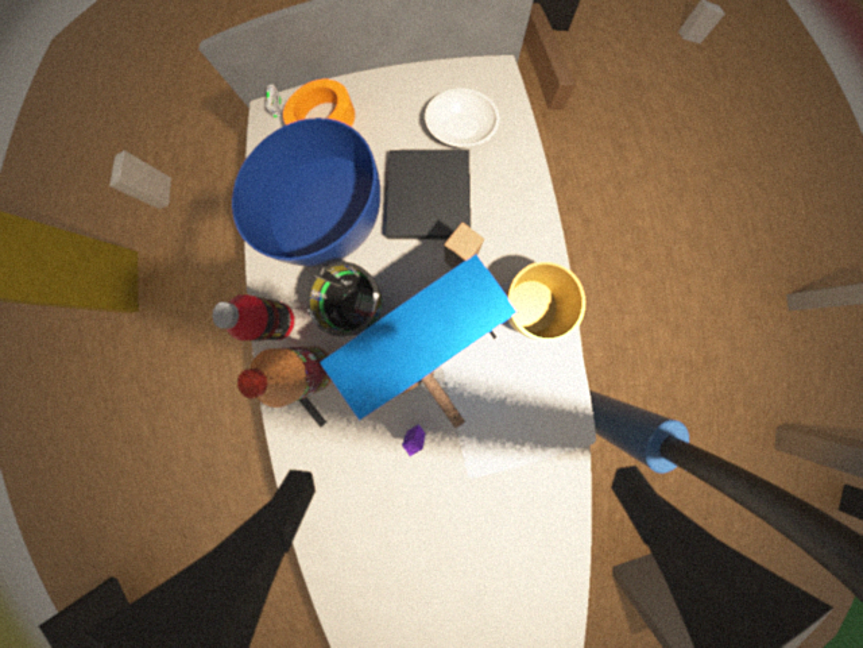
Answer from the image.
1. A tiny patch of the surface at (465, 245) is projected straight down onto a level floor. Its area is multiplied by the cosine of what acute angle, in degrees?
0°
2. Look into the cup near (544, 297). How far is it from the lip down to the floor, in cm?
8.2 cm
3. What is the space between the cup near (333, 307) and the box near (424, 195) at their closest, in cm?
6.7 cm
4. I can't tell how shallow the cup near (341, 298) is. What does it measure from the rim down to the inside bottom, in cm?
9.3 cm
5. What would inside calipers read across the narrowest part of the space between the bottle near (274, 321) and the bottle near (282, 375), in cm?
2.8 cm
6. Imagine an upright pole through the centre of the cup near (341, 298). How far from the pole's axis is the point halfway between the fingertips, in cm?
16.2 cm
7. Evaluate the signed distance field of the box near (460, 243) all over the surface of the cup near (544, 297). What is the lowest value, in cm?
5.7 cm
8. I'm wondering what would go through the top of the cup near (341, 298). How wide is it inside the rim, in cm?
8.1 cm
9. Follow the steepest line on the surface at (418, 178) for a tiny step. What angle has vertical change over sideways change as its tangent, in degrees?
0°
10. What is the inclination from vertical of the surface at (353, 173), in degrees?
89°
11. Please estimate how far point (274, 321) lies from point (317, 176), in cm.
24.5 cm
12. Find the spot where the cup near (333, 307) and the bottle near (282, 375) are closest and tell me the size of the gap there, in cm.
3.9 cm
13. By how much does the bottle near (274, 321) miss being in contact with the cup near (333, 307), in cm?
5.9 cm
